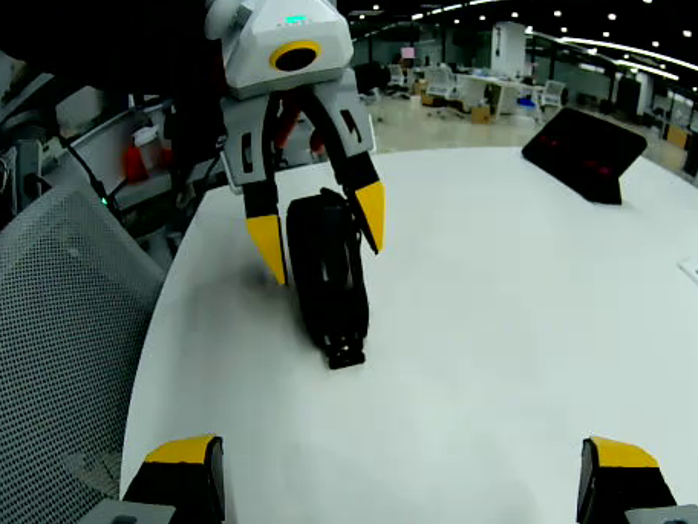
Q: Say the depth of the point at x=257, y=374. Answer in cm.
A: 20.9
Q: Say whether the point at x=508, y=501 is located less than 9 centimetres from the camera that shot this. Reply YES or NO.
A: NO
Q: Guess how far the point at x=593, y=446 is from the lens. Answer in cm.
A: 7.4
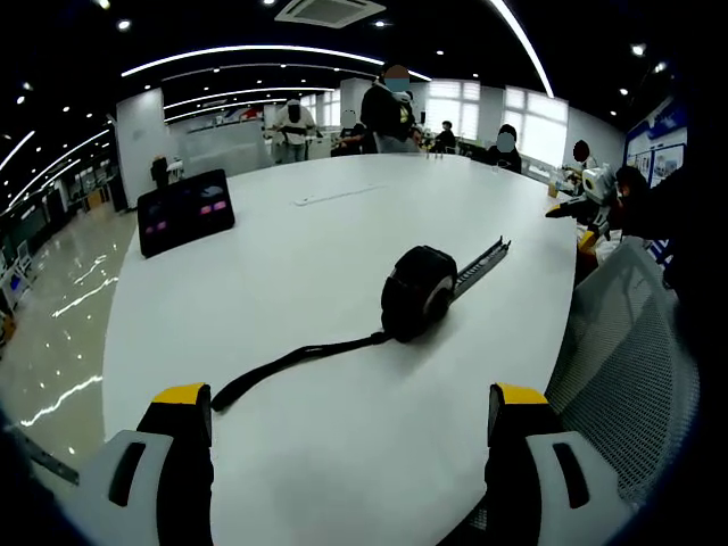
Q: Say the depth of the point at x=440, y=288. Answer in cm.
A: 21.5
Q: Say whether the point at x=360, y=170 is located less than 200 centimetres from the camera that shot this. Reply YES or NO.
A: YES
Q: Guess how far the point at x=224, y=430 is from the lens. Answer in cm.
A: 15.0
